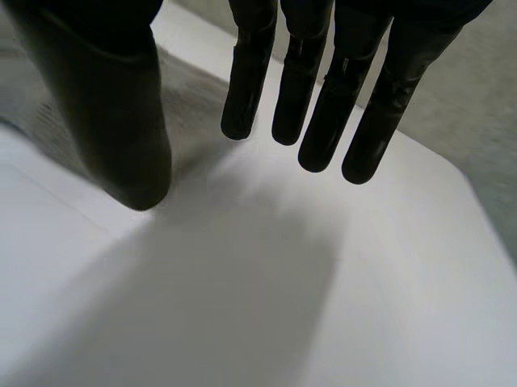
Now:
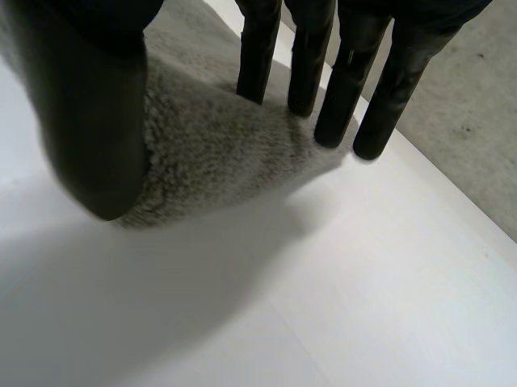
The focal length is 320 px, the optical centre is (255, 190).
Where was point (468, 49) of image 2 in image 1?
out of view
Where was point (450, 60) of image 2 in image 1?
out of view
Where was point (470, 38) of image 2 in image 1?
out of view
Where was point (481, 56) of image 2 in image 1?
out of view
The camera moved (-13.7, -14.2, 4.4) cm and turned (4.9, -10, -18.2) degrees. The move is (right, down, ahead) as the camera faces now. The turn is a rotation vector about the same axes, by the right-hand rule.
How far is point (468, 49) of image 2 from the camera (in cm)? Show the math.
Match in image 1: out of view, so can't triangulate
Estimated depth ≈ 51.4 cm
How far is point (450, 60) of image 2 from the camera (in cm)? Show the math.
Match in image 1: out of view, so can't triangulate
Estimated depth ≈ 53.1 cm
